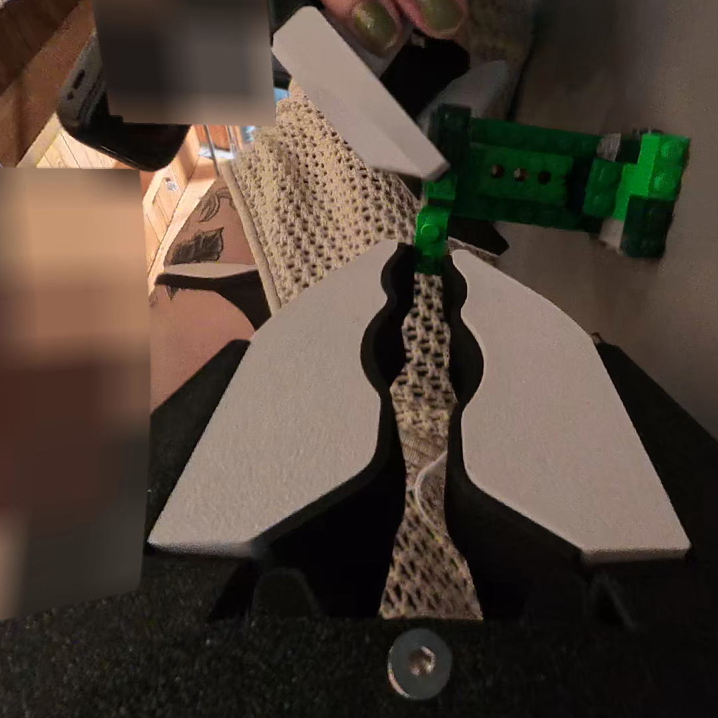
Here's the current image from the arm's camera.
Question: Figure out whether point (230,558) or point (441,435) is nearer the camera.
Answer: point (230,558)

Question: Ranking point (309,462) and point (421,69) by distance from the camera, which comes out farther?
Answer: point (421,69)

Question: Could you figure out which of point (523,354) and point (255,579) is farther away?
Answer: point (523,354)

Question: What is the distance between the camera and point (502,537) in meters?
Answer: 0.070 metres

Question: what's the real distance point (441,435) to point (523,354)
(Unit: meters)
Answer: 0.220 metres

